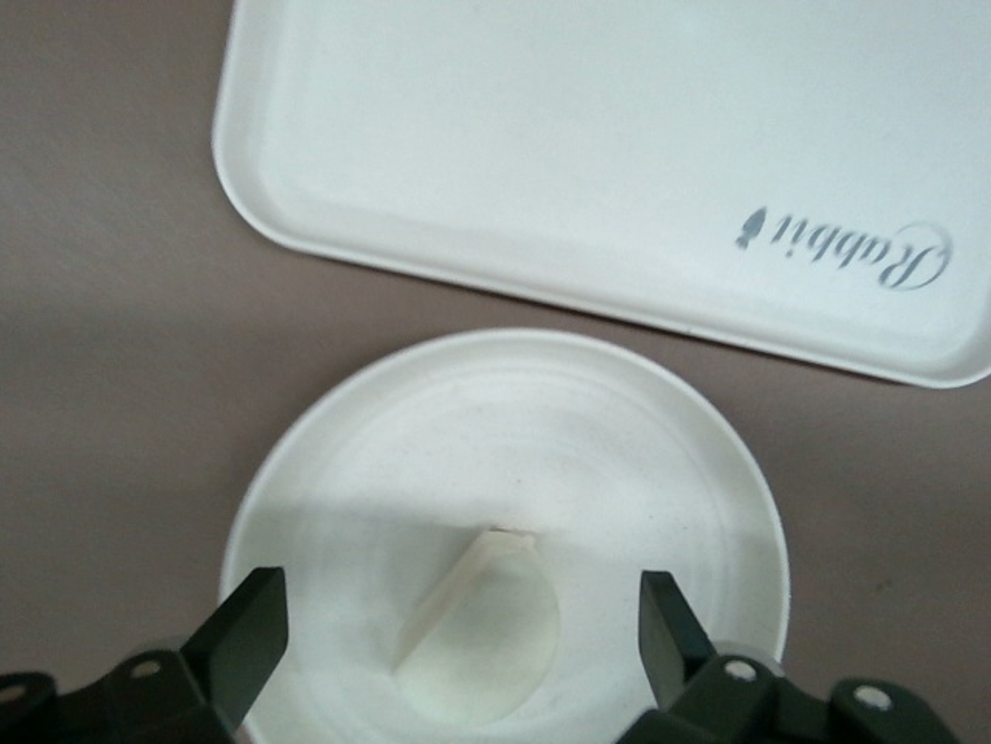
> Planning a pinch grasp: is the bun narrower than the 0.03 meters finger gap?
no
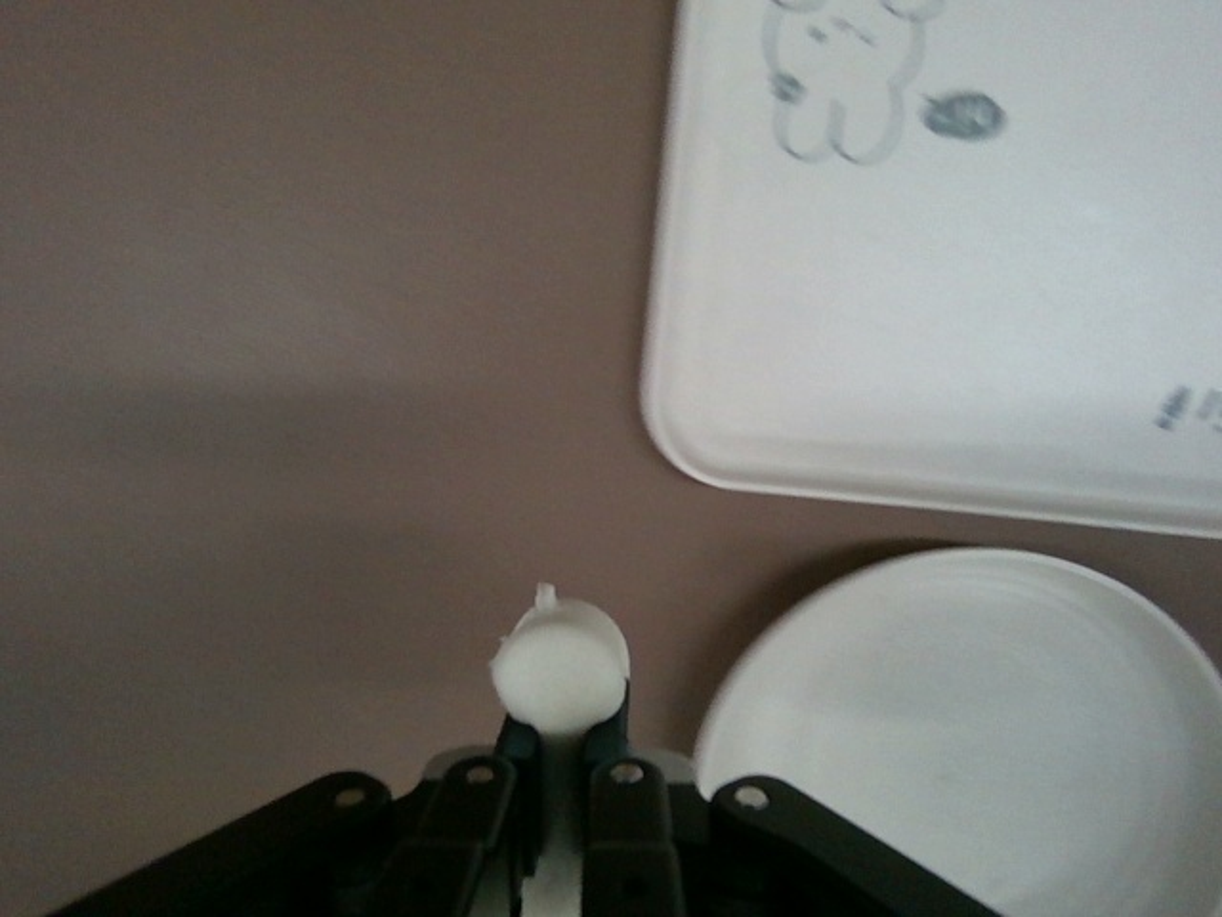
> Planning a pinch grasp: is the small pale bun narrower than the 0.06 meters finger gap?
yes
